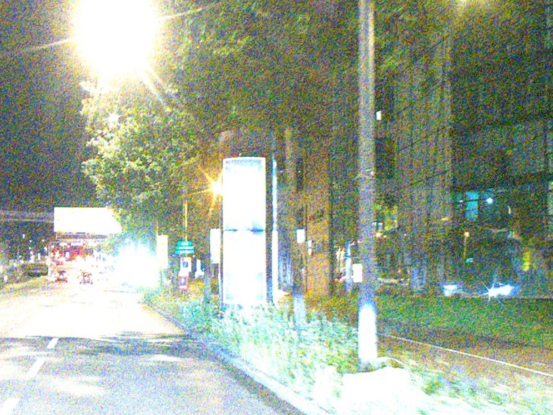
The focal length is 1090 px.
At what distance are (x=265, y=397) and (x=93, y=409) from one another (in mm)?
2616

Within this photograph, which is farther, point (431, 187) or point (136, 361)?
point (431, 187)

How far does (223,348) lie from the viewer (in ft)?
68.8

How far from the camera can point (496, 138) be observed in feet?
225

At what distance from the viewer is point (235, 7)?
18.5 m

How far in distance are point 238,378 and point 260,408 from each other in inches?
143

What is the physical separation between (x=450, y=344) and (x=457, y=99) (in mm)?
52272

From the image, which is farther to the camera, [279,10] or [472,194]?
[472,194]

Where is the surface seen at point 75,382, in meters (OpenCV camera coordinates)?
(-2.72, 2.25, 14.53)

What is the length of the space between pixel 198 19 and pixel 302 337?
5.57m

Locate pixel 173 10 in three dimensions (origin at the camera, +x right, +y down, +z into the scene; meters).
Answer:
(-1.93, -3.51, 20.49)

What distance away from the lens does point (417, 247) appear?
62.7m

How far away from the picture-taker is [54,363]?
683 inches

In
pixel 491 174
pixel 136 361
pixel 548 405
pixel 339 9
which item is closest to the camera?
pixel 548 405

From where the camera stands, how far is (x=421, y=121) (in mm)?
71203

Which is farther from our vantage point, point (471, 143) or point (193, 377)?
point (471, 143)

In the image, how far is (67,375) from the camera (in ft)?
51.0

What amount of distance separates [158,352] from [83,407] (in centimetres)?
865

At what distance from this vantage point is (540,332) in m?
22.4

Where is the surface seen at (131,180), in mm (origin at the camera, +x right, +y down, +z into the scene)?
(-7198, -1309, 53973)

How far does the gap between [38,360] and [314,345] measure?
4582mm

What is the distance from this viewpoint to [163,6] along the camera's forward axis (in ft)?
59.4

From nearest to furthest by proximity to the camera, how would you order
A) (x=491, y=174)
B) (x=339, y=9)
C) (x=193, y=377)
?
(x=193, y=377) → (x=339, y=9) → (x=491, y=174)
